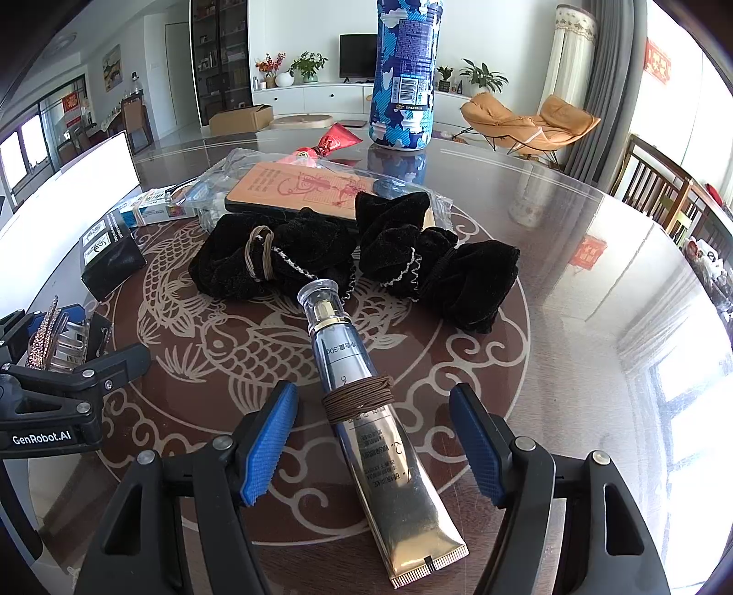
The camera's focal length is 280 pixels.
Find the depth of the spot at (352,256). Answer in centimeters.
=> 18.1
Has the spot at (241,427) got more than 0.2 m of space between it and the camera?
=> no
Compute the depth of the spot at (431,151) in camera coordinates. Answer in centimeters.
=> 38.0
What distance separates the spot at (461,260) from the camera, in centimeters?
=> 15.0
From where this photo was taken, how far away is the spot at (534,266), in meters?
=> 0.218
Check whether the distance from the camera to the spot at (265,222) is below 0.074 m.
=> no
